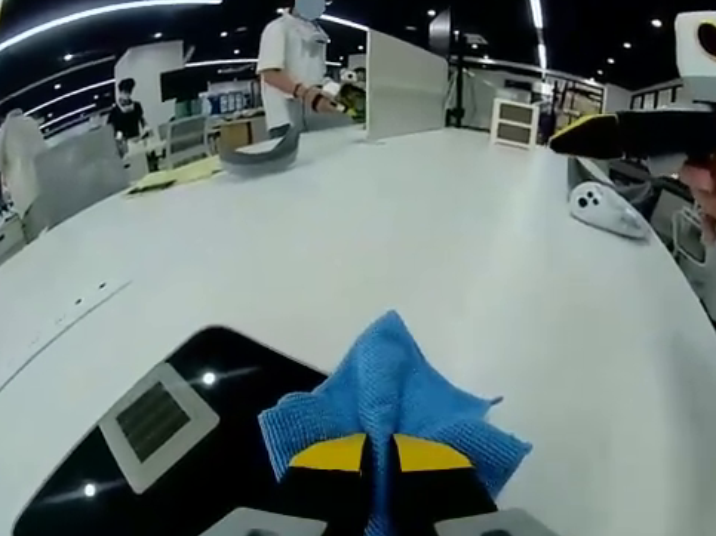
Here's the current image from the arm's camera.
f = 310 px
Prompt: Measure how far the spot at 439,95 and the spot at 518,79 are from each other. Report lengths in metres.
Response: 5.720 metres

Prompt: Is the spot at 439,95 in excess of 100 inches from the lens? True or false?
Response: False

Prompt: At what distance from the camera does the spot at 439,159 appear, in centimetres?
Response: 65.9 centimetres

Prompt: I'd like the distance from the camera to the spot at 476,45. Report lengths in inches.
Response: 193.7 inches

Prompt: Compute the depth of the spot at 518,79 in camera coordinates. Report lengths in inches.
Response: 197.2 inches

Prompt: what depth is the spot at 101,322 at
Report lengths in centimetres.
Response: 20.2 centimetres

